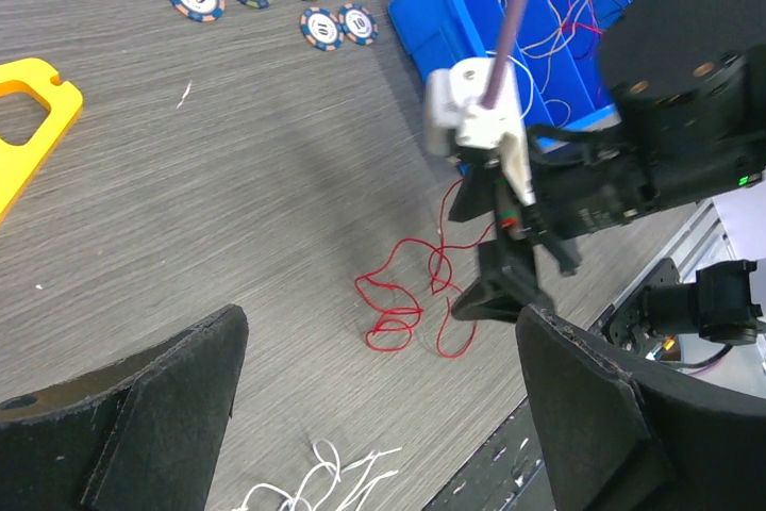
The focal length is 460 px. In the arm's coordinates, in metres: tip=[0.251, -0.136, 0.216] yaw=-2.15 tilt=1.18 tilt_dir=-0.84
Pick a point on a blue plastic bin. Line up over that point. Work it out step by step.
Blue plastic bin: pixel (448, 29)
Spot straight below the gripper: (233, 341)
Error right in the image ~ 0.146 m
Error up in the image ~ 0.271 m
Image right, in the arm's axes = (cos(yaw), sin(yaw)) = (cos(-2.15), sin(-2.15)) = (-0.547, -0.837)
Image up, in the arm's axes = (-sin(yaw), cos(yaw)) = (0.837, -0.547)
Move = error right * image right + error up * image up = 0.146 * (-0.547, -0.837) + 0.271 * (0.837, -0.547) = (0.147, -0.270) m
Goal = tip + move = (0.251, -0.136) + (0.147, -0.270) = (0.398, -0.406) m
Distance to move = sqrt(0.147**2 + (-0.270)**2) = 0.307 m
Lined up before moving (within 0.02 m)? 0.307 >= 0.02, so no
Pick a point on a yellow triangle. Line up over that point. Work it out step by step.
Yellow triangle: pixel (10, 162)
Spot straight below the gripper: (233, 341)
Error right in the image ~ -0.135 m
Error up in the image ~ 0.095 m
Image right, in the arm's axes = (cos(yaw), sin(yaw)) = (cos(-2.15), sin(-2.15)) = (-0.547, -0.837)
Image up, in the arm's axes = (-sin(yaw), cos(yaw)) = (0.837, -0.547)
Move = error right * image right + error up * image up = -0.135 * (-0.547, -0.837) + 0.095 * (0.837, -0.547) = (0.153, 0.061) m
Goal = tip + move = (0.251, -0.136) + (0.153, 0.061) = (0.404, -0.075) m
Distance to move = sqrt(0.153**2 + 0.061**2) = 0.165 m
Lined up before moving (within 0.02 m)? 0.165 >= 0.02, so no
